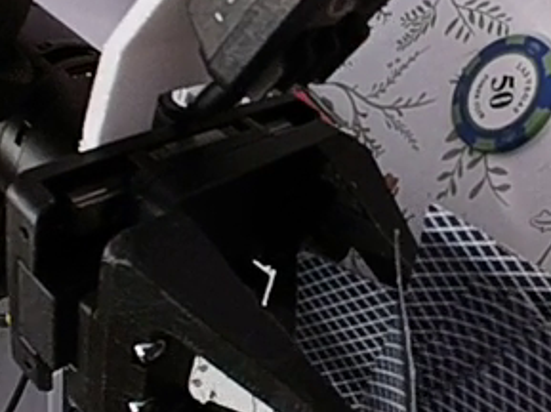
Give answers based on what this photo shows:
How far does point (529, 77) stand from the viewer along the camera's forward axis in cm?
18.0

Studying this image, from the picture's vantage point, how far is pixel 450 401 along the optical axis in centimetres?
14.3

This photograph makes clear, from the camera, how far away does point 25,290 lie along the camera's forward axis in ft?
0.468

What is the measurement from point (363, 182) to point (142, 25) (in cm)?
7.2

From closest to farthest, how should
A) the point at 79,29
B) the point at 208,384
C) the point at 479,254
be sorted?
the point at 479,254, the point at 208,384, the point at 79,29

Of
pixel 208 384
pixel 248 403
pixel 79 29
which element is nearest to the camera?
pixel 248 403

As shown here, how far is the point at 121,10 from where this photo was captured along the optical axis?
51.9 centimetres

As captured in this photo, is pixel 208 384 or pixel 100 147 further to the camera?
pixel 208 384

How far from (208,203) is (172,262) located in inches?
0.90

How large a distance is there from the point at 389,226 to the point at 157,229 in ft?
0.206

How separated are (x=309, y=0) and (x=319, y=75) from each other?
0.100ft

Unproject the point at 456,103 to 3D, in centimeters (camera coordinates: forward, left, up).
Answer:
(20.2, -5.8, 3.3)

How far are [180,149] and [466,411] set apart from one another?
0.091 m

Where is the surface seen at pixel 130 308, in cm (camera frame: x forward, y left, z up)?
(13.2, 3.0, -2.1)

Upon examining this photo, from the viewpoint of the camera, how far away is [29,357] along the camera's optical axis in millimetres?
159

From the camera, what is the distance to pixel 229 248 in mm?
165

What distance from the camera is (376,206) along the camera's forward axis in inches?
6.61

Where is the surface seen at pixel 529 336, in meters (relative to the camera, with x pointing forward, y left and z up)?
(0.132, -0.054, -0.029)

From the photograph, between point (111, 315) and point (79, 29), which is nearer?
point (111, 315)

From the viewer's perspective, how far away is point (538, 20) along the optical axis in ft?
0.614

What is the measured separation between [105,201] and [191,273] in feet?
0.087

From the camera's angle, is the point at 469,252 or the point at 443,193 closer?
the point at 469,252

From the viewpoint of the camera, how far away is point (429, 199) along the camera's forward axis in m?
0.203
